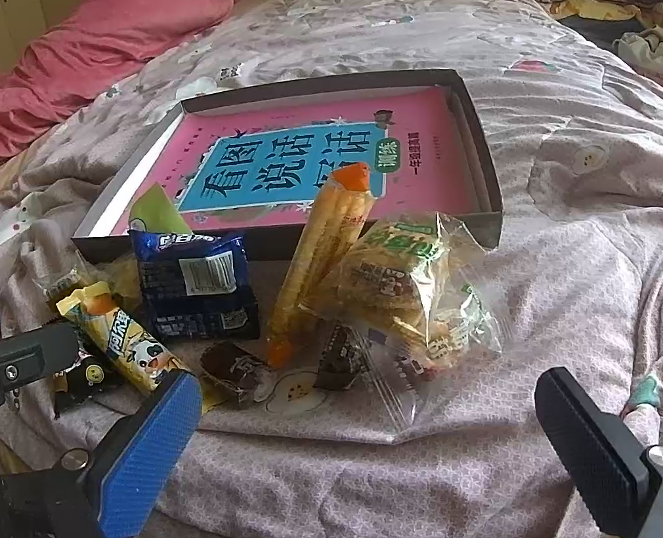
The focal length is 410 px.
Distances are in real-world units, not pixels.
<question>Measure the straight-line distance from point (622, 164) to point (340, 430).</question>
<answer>0.283 meters.</answer>
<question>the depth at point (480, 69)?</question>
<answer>0.428 meters.</answer>
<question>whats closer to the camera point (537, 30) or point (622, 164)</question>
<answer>Point (622, 164).</answer>
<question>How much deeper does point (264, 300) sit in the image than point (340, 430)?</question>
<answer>0.062 meters.</answer>
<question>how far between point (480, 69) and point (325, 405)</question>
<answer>0.435 meters.</answer>
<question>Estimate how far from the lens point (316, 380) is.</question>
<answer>0.194 meters.</answer>
